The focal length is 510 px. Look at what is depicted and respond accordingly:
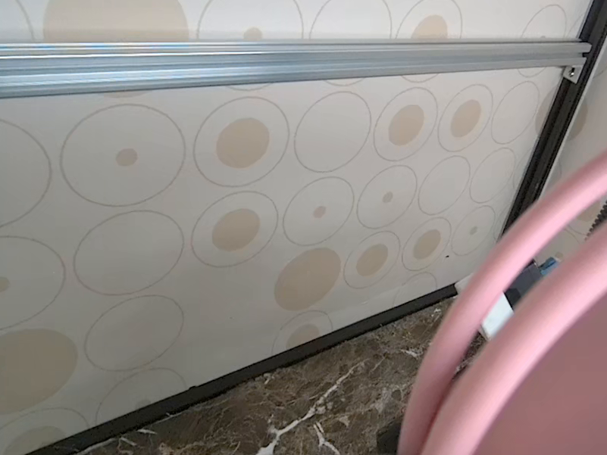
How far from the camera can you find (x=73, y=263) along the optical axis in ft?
1.852

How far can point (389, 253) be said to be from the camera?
0.808 meters

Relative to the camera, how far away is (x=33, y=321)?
582mm

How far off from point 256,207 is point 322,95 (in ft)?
0.483

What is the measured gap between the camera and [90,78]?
1.413 ft

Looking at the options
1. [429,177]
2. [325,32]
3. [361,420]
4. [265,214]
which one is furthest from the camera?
[429,177]

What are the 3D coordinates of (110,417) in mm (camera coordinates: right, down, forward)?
(-223, 213, 699)

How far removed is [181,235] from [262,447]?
0.857 feet

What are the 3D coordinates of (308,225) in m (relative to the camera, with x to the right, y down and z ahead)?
(0.013, -0.004, 0.687)

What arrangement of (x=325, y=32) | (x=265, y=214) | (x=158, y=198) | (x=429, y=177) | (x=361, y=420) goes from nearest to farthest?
(x=325, y=32) → (x=158, y=198) → (x=265, y=214) → (x=361, y=420) → (x=429, y=177)

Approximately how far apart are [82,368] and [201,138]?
0.287m

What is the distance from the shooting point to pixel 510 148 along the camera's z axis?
0.801 metres

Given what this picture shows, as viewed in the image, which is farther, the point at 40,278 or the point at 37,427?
the point at 37,427

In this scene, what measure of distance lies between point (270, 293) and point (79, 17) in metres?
0.401

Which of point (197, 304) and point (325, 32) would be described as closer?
point (325, 32)

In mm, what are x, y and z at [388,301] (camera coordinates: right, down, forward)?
(152, 119, 875)

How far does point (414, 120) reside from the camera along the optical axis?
26.06 inches

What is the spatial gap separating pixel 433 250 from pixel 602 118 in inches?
13.76

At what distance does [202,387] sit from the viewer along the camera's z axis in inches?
28.86

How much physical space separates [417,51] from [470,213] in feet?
1.235

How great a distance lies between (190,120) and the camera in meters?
0.526

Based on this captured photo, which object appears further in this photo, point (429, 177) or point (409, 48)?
point (429, 177)

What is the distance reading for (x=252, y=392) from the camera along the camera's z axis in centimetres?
71.6
